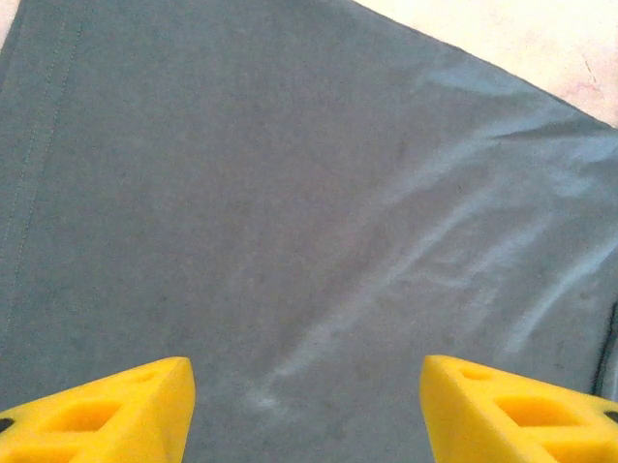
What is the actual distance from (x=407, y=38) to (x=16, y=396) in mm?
271

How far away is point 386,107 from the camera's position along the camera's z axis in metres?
0.221

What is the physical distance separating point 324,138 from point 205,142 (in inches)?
2.51

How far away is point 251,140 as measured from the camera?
0.642ft

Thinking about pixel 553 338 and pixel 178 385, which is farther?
pixel 553 338

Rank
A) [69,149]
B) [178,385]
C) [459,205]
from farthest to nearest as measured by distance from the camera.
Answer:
1. [459,205]
2. [69,149]
3. [178,385]

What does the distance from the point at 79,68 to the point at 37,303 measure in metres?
0.108

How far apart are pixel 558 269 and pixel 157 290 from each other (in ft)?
0.864

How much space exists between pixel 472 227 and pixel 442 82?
0.300ft

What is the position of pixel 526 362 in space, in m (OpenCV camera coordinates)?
(0.148, 0.089, 0.259)

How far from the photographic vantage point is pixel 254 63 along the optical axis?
19.5cm

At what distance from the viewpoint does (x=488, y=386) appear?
73 millimetres

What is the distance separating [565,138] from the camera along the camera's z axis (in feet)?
0.879

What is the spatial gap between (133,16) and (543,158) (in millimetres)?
264

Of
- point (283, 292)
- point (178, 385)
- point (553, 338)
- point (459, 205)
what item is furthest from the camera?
point (553, 338)

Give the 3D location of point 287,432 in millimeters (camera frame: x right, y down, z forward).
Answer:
(-12, 109, 204)

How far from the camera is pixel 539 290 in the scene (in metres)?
0.262

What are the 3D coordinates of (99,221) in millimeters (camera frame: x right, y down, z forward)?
(-97, -5, 173)

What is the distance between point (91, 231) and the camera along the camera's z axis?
0.172 metres

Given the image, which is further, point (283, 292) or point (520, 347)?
point (520, 347)

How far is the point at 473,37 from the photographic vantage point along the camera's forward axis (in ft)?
0.789

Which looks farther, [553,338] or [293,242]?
[553,338]

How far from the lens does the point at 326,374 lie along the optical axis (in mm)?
211
